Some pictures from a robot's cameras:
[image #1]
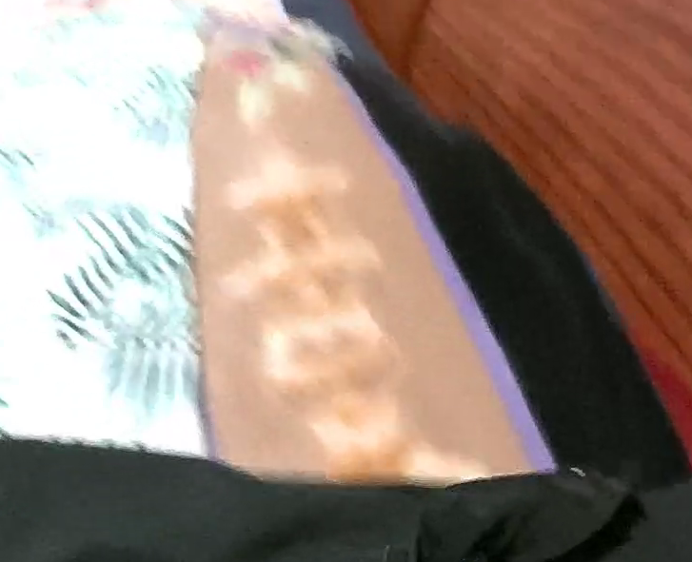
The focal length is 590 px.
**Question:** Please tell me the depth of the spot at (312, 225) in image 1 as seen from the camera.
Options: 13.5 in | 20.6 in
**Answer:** 13.5 in

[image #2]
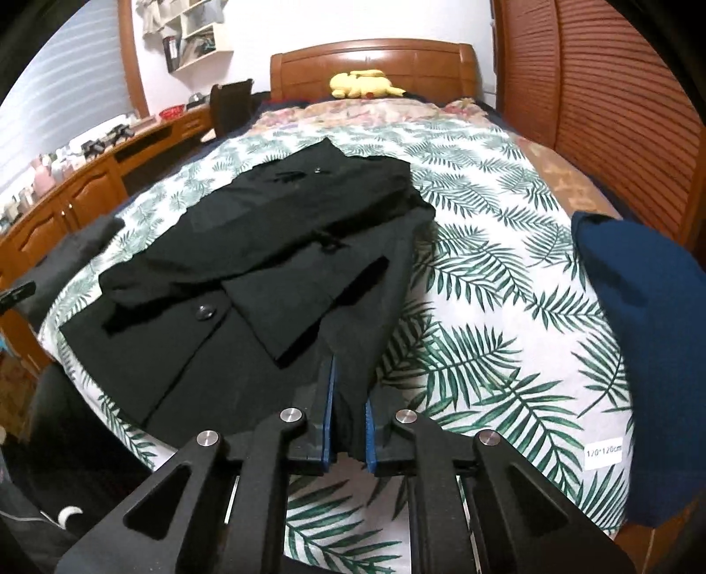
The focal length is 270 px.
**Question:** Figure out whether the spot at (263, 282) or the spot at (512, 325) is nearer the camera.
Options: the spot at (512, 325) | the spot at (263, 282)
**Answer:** the spot at (512, 325)

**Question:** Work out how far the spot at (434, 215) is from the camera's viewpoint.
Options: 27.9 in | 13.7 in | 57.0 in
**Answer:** 13.7 in

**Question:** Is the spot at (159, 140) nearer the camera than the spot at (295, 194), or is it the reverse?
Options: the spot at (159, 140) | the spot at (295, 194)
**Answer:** the spot at (295, 194)

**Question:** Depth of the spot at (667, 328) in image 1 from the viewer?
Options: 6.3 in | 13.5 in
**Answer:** 13.5 in

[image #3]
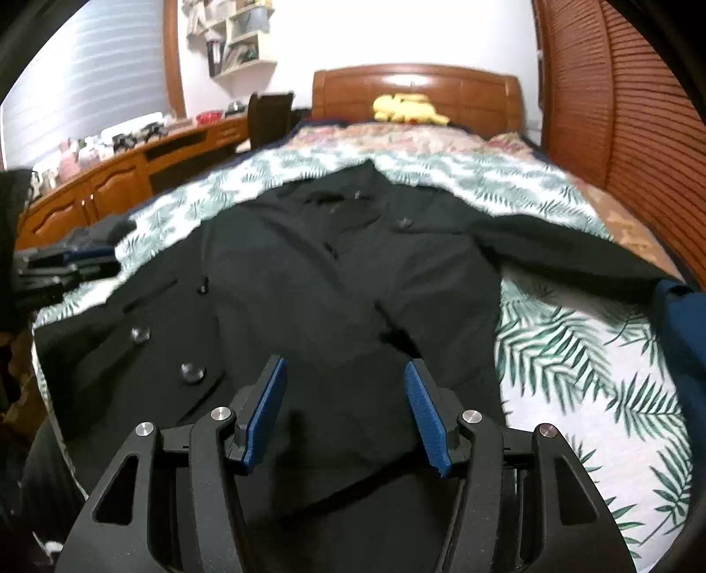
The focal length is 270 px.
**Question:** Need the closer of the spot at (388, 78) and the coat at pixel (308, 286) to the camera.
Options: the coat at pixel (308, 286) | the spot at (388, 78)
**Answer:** the coat at pixel (308, 286)

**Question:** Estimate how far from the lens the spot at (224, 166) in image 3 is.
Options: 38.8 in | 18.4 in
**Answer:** 38.8 in

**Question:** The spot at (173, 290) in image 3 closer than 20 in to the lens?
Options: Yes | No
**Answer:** Yes

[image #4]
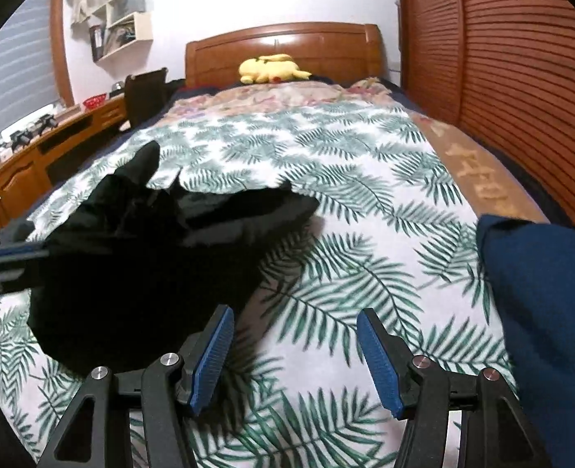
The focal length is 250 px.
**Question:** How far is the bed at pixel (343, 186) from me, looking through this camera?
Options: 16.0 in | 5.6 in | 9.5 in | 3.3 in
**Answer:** 16.0 in

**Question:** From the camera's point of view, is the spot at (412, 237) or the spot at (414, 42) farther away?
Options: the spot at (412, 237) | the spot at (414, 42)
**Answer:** the spot at (414, 42)

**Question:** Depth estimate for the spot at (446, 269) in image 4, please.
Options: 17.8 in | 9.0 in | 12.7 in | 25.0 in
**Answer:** 9.0 in

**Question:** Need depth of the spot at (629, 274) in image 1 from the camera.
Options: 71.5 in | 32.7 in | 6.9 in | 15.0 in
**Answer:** 15.0 in

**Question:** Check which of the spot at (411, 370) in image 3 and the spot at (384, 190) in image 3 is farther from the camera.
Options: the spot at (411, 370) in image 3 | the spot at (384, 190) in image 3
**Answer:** the spot at (384, 190) in image 3

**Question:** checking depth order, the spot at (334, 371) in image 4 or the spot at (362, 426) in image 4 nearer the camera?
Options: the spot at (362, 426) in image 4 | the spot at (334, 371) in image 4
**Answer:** the spot at (362, 426) in image 4

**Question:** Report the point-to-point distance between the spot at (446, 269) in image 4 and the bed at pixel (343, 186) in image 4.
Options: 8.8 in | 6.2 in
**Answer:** 8.8 in

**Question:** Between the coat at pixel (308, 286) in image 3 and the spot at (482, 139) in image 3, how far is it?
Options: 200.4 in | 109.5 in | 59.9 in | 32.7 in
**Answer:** 59.9 in

